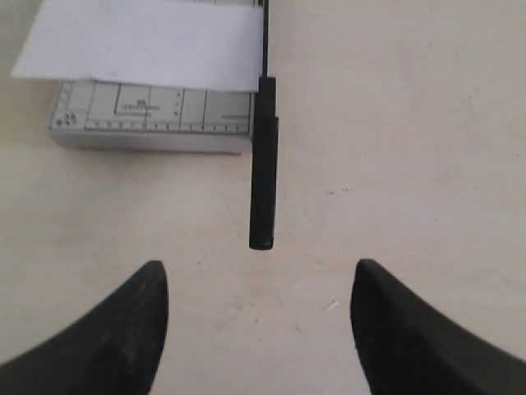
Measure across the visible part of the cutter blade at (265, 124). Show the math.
Actual size: about 1.9 cm
Endpoints: (253, 124), (278, 125)
Size in pixels = sqrt((278 - 253)^2 + (125 - 124)^2) = 25 px
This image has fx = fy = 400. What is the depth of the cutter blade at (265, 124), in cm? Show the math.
Depth = focal length * actual size / size in pixels = 400 * 1.9 / 25 = 30.4 cm
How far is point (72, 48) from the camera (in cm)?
38.9
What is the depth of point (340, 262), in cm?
34.5
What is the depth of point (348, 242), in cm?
35.1
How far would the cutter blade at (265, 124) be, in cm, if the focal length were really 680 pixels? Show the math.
Depth = focal length * actual size / size in pixels = 680 * 1.9 / 25 = 51.7 cm
